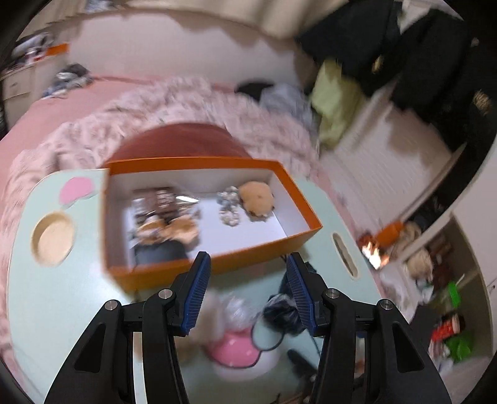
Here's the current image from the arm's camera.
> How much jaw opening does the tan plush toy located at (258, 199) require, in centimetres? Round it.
about 5 cm
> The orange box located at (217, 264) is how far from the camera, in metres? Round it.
about 0.18 m
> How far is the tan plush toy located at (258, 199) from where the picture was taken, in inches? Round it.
about 11 in
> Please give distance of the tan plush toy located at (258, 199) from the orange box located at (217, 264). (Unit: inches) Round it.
about 5 in
